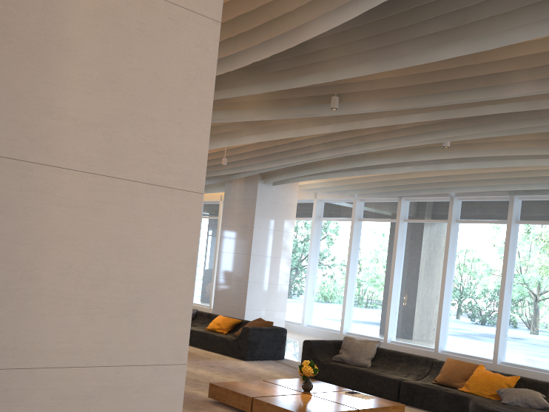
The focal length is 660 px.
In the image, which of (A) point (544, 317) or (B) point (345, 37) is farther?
(A) point (544, 317)

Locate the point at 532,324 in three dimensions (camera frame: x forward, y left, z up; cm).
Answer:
(1233, -494, -226)

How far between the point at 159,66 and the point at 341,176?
1060cm

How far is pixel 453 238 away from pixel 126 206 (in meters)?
12.4

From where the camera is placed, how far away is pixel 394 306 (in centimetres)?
1476

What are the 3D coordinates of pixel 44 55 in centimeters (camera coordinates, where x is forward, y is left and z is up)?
(204, 69, 45)

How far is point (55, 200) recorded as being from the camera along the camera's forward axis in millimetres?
2049

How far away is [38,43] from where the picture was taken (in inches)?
79.9

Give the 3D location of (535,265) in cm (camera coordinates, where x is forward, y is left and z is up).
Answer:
(1249, -501, -114)

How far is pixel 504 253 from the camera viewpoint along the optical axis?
12764mm

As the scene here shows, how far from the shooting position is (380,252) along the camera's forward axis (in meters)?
15.4

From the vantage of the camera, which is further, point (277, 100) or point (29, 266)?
point (277, 100)

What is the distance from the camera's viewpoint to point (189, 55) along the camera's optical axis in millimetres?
2379

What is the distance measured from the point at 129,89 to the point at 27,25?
14.2 inches

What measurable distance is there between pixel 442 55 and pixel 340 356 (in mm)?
5361

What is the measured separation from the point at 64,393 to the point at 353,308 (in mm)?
14116

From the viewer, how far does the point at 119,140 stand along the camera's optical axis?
2.20m

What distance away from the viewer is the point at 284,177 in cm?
1393

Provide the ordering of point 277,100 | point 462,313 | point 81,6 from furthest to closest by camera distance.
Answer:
point 462,313 → point 277,100 → point 81,6

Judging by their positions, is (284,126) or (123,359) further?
(284,126)

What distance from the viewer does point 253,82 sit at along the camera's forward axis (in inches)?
287

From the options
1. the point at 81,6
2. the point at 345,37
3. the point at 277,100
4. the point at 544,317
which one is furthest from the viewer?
the point at 544,317

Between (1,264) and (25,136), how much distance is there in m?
0.39
